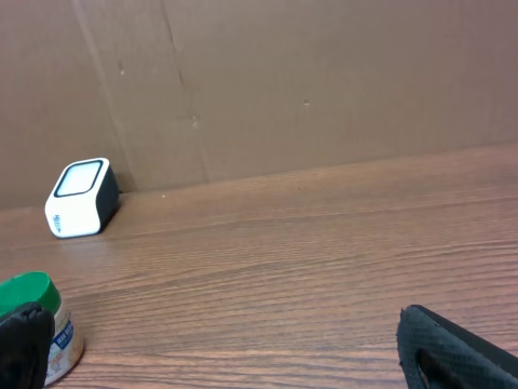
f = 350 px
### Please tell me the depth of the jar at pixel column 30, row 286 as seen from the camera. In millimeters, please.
approx. 311 mm

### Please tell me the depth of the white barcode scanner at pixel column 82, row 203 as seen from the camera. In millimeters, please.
approx. 543 mm

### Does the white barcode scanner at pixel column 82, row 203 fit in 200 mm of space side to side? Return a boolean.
true

